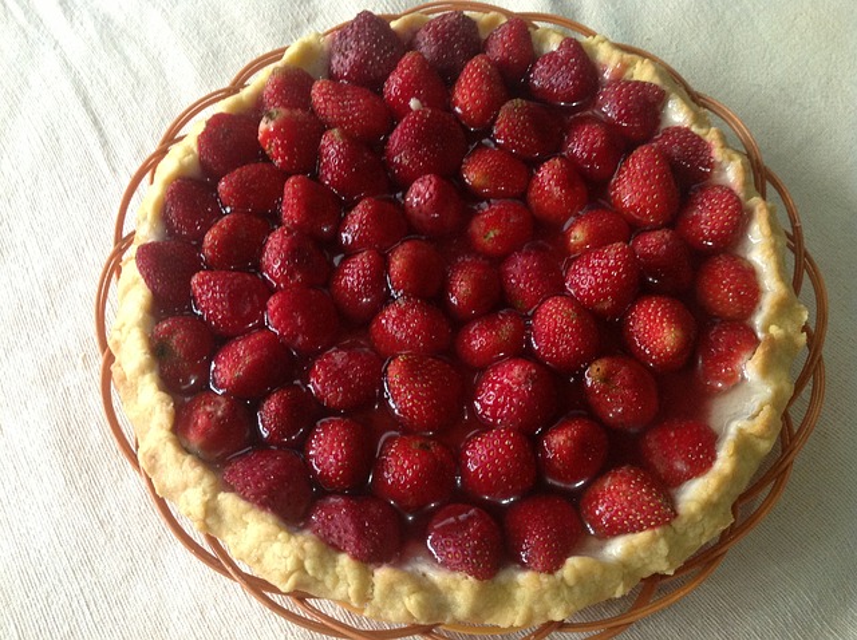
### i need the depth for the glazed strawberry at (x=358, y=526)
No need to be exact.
Approximately 411 mm

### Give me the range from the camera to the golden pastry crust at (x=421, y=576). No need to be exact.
Approximately 411 mm

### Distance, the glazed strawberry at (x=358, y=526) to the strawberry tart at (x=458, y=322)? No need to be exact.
Approximately 90 mm

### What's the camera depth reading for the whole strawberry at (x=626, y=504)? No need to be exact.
Approximately 414 mm

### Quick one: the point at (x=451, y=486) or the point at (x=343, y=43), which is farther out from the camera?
The point at (x=343, y=43)

